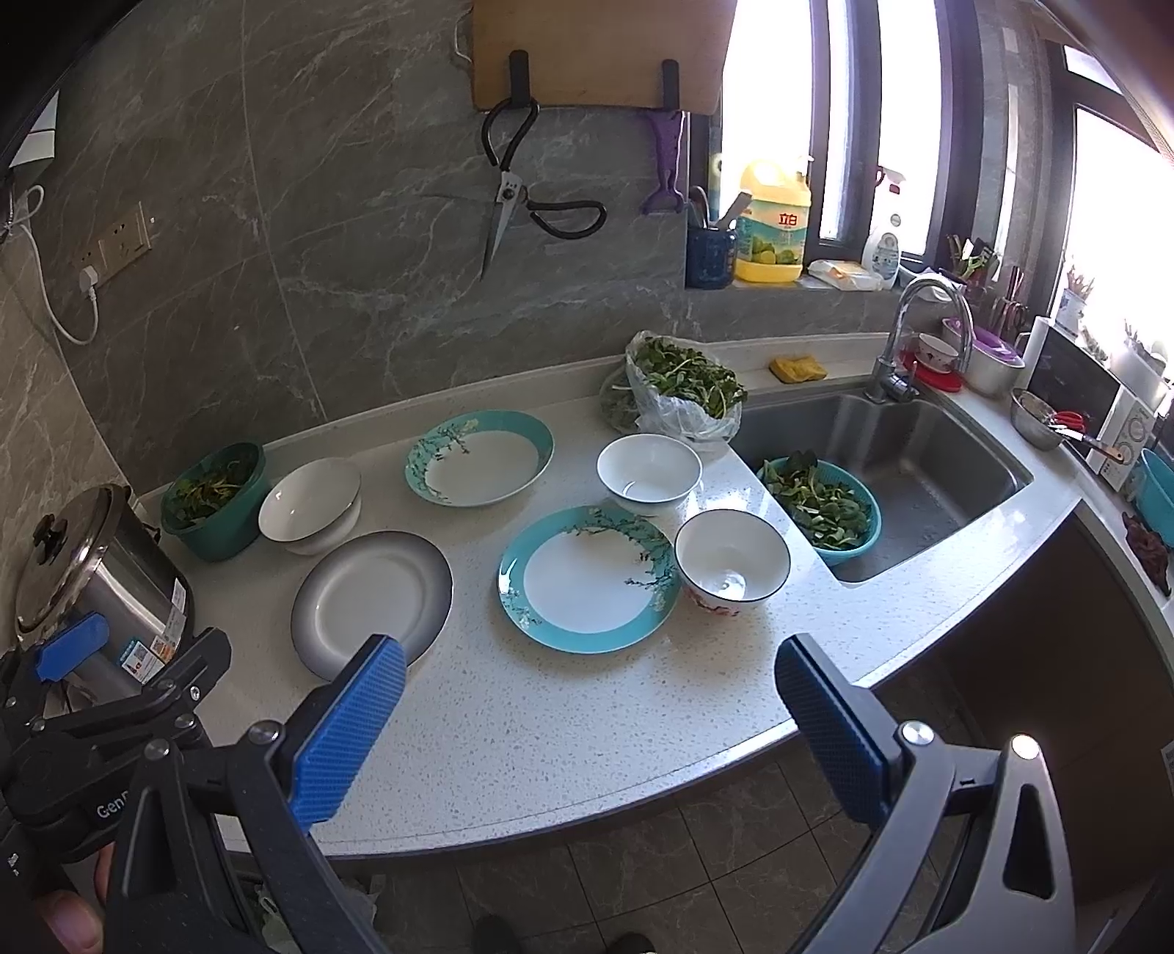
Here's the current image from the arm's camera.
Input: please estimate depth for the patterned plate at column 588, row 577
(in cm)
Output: About 46.3 centimeters.
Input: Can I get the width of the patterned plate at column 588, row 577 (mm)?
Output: About 183 millimeters.
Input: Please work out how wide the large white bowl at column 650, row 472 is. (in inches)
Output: About 4.8 inches.
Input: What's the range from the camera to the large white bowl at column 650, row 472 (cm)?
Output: About 57.4 centimeters.
